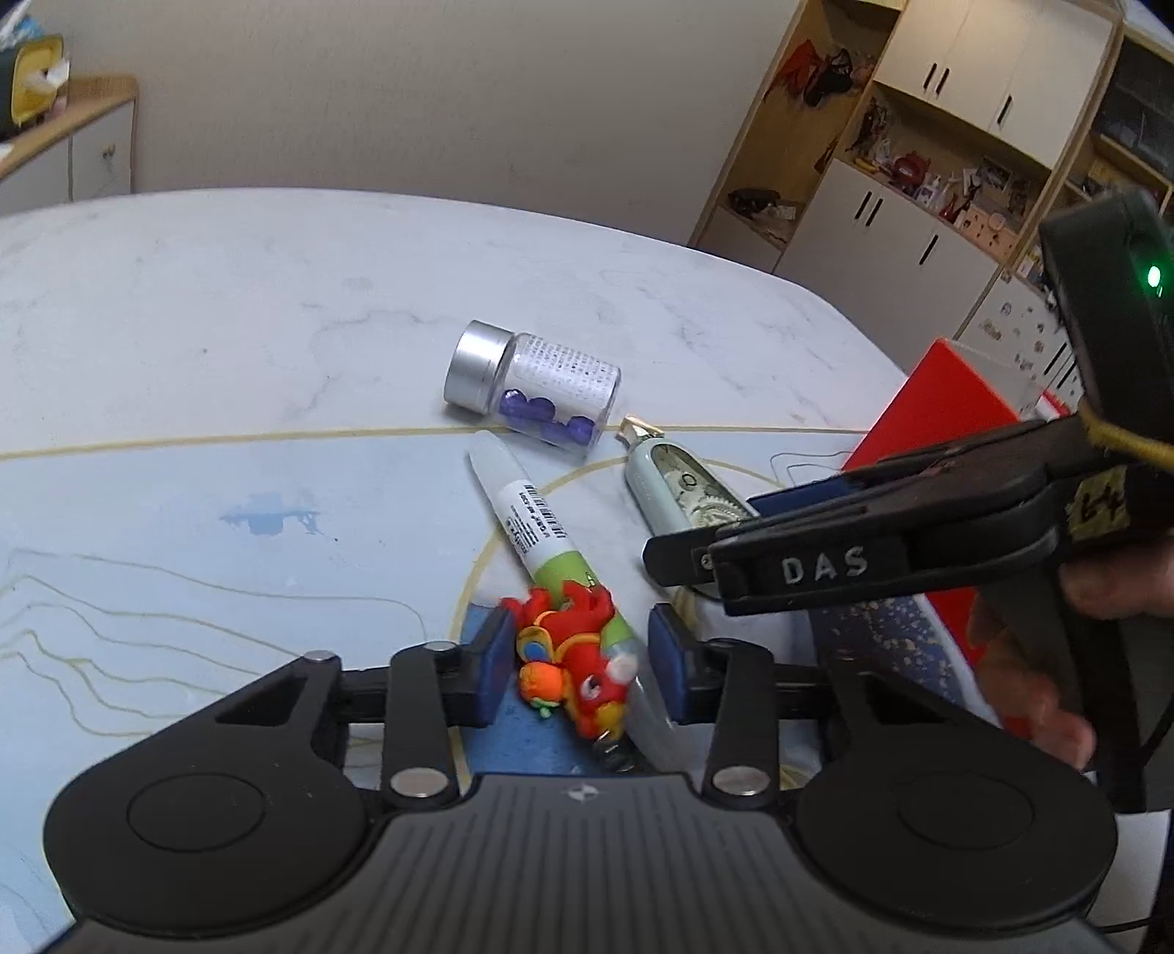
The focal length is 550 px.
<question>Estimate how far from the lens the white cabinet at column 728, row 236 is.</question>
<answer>270.9 centimeters</answer>
